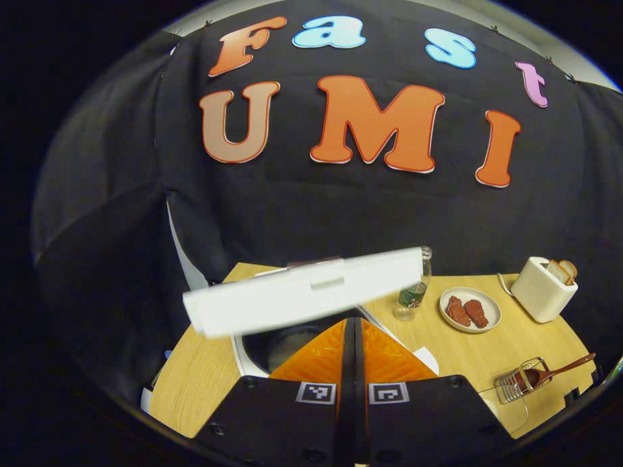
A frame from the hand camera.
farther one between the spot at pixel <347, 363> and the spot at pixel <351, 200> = the spot at pixel <351, 200>
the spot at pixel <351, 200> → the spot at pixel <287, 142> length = 27.1 cm
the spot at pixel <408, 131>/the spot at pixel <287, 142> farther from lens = the spot at pixel <287, 142>
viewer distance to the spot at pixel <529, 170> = 42.0 cm
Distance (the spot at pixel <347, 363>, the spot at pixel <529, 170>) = 85.6 cm
